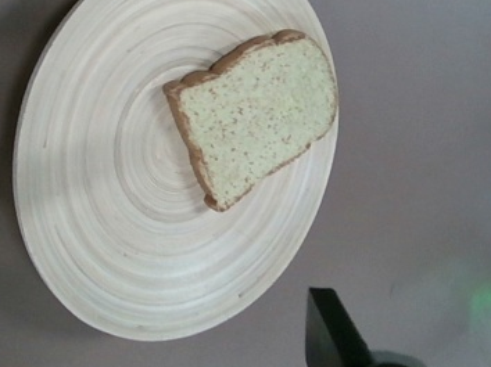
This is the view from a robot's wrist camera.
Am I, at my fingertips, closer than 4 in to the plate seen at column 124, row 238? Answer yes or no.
no
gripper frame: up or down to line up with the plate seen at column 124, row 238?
down
